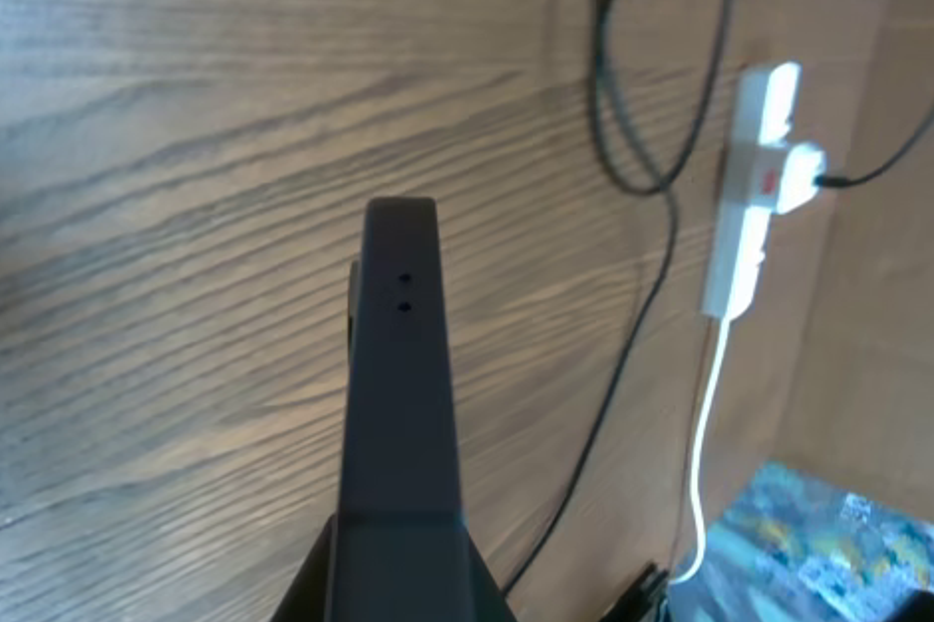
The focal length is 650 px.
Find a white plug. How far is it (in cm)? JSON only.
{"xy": [774, 169], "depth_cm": 48.2}
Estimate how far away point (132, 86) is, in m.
0.186
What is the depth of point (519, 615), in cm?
47.3
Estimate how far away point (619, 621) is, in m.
0.610
